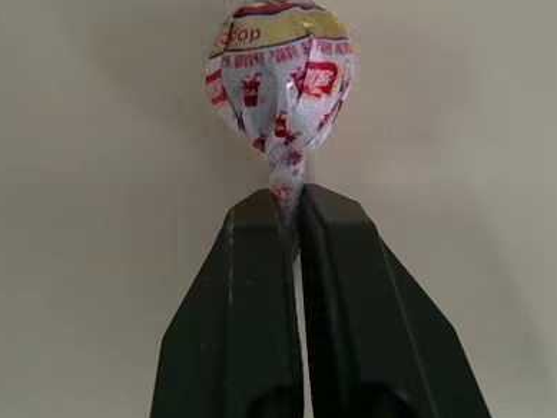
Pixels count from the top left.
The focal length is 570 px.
1. Estimate the distance that separates the point at (x=400, y=278) and the point at (x=269, y=215). In metres, please. Number only.
0.020
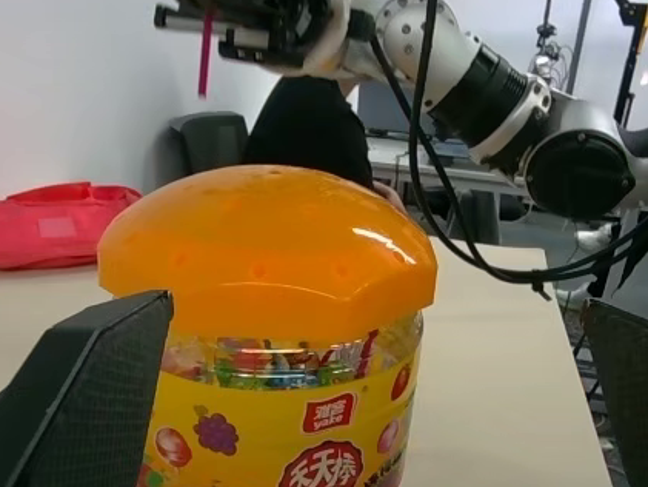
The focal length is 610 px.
2. Estimate the distance that separates the point at (x=397, y=305) and the point at (x=105, y=423). In metres, please. Number only.
0.154
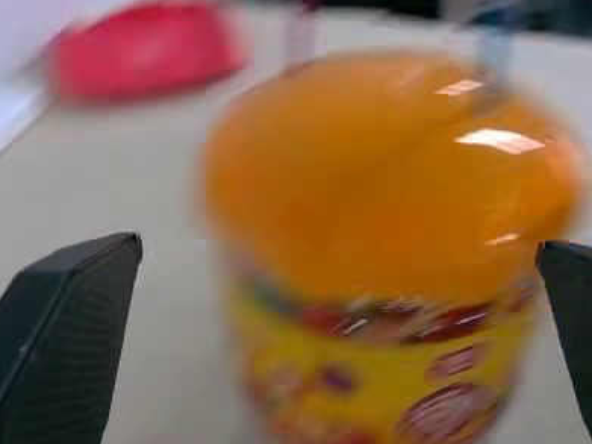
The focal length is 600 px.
3. Estimate the distance that separates the point at (x=64, y=359) and the point at (x=459, y=340). In metres, please. Number only.
0.149
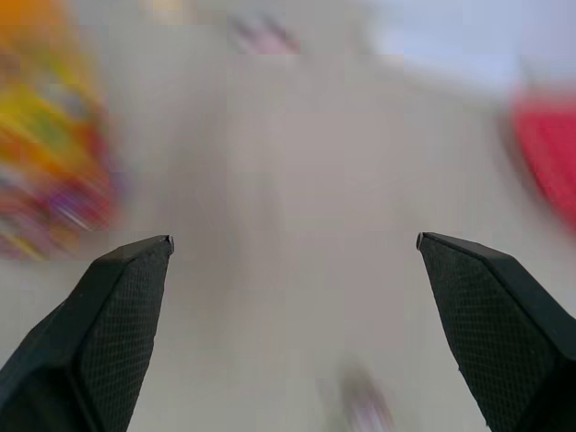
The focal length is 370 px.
4. Estimate the distance that separates the point at (x=446, y=257) and the point at (x=152, y=256). In metres, please. Number only.
0.073
